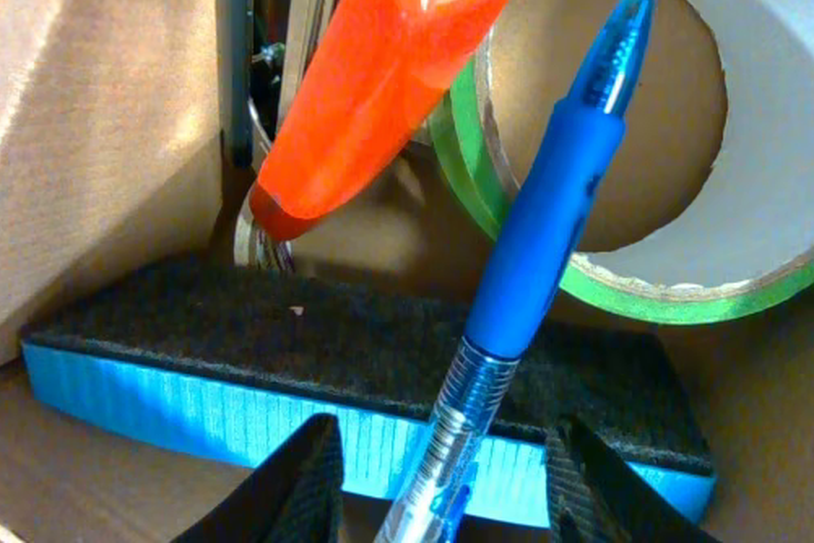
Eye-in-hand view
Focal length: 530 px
(1) Swinging the camera to the left, is the green tape roll lost from view later or earlier than the middle of the current shot?
Solution: earlier
(2) Suppose a robot must pull the green tape roll, not push it, so it ends up further off-centre in the image. Which side of the green tape roll should the gripper hold, right or left?
Solution: right
